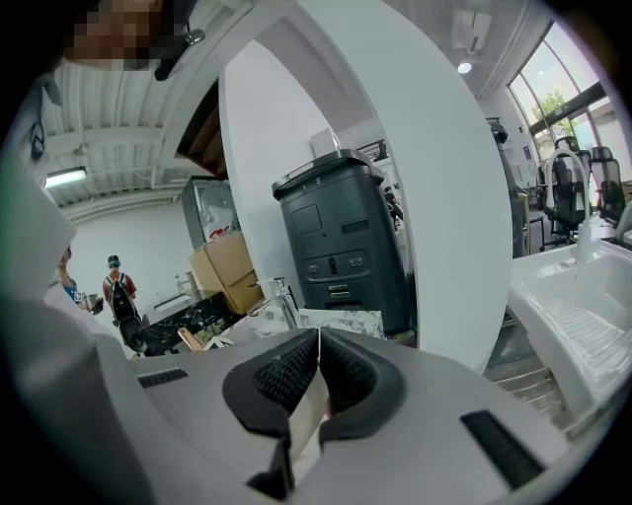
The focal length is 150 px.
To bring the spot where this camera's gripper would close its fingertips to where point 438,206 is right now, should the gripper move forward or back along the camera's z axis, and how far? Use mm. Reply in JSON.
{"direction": "forward", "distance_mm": 114}

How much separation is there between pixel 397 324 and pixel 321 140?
2045 millimetres

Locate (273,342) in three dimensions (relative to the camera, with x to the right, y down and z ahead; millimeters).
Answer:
(-27, 54, 80)

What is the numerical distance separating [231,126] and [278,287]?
1.129 m

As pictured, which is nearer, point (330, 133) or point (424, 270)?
point (424, 270)

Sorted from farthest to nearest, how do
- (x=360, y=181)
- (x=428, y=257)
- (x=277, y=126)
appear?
1. (x=277, y=126)
2. (x=360, y=181)
3. (x=428, y=257)

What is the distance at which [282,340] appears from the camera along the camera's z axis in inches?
3.30

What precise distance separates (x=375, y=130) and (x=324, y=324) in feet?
19.255

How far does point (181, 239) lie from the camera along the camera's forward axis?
224.2 centimetres

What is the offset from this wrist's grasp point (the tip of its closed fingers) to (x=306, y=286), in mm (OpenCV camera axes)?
(-63, 138, 735)

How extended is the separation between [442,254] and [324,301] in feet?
2.128

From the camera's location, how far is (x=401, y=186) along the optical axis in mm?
254

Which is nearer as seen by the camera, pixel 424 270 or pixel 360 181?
pixel 424 270

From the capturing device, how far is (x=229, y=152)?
2.548 feet

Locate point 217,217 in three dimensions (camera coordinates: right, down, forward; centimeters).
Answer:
(-114.2, -40.6, 147.9)

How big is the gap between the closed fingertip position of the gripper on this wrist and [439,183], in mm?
301

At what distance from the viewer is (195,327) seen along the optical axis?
635 millimetres

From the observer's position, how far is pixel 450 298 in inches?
9.57

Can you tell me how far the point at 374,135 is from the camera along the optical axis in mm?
4204

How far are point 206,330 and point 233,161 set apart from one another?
1.036 meters

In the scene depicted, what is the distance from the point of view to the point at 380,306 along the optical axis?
26.41 inches

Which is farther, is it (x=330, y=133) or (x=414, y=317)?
(x=330, y=133)

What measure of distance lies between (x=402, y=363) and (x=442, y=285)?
285 mm

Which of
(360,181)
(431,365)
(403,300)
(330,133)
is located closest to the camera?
(431,365)

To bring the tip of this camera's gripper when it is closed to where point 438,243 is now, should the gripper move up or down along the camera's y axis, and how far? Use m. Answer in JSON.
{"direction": "up", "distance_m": 0.072}

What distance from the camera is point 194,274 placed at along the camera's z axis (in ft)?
3.298

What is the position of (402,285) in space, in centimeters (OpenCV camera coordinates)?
(41.6, 16.1, 68.0)
